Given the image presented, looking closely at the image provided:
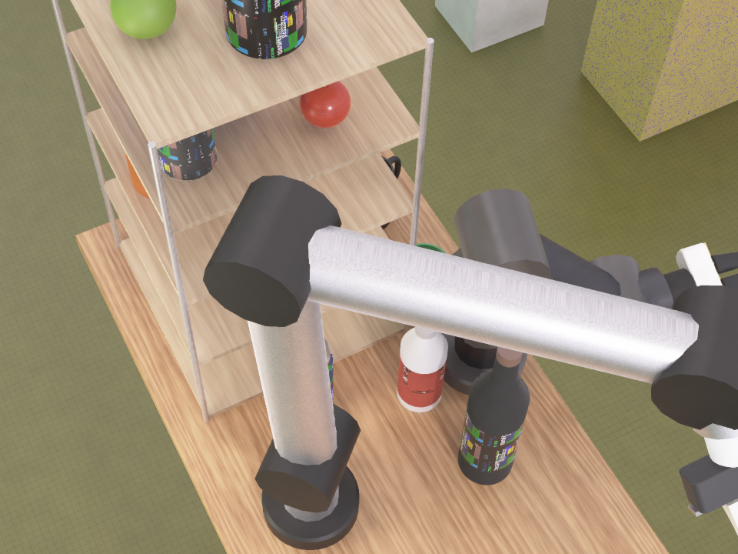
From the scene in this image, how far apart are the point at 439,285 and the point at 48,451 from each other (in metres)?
1.715

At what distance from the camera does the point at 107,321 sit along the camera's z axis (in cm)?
281.7

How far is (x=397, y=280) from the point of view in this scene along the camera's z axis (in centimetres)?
113.3

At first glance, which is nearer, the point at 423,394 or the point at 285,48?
the point at 285,48

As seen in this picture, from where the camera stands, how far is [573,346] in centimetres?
115.3

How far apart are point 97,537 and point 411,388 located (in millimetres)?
1124

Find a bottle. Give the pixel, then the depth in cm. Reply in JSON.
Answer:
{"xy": [493, 420], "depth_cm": 150.7}

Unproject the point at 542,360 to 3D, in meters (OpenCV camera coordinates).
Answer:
(0.395, 0.190, 2.781)

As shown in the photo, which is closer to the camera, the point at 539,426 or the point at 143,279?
the point at 539,426

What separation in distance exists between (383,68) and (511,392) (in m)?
1.928

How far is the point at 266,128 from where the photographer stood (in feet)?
4.661

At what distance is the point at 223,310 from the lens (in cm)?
162.6

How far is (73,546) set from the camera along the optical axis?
2513 mm

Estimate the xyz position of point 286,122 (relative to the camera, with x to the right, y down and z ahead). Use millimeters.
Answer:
(-97, -180, 1426)

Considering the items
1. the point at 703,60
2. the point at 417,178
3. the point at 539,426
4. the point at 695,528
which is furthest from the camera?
the point at 703,60

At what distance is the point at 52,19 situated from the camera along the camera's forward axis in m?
3.353

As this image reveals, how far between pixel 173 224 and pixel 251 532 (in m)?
0.487

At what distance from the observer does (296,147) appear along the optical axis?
4.611ft
